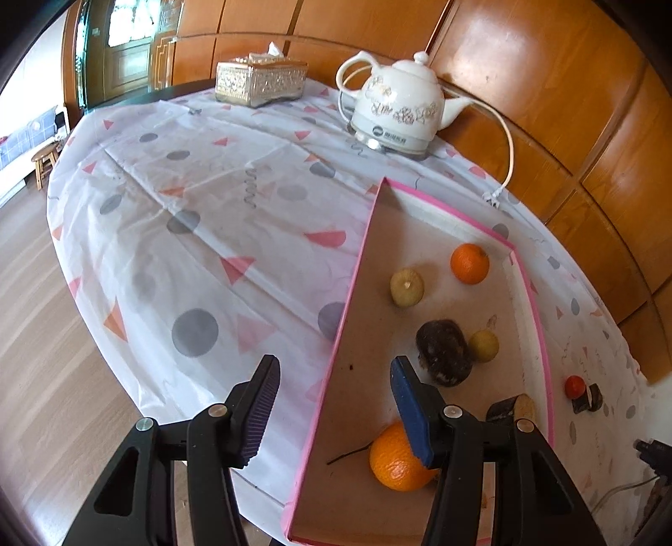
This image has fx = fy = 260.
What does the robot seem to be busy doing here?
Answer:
Handling fruit in a box
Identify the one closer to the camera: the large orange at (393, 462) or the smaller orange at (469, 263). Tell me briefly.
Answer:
Looks like the large orange.
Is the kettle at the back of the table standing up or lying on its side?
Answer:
Standing upright
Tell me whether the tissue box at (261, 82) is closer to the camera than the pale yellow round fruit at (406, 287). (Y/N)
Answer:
N
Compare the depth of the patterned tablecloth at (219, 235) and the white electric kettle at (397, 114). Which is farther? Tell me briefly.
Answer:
The white electric kettle is further away.
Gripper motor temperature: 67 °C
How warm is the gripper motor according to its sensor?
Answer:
The gripper motor is at 67 °C.
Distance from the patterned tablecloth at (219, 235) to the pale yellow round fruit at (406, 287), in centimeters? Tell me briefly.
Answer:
Just about 14.9 centimetres.
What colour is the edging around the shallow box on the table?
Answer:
The edging around the box is pink.
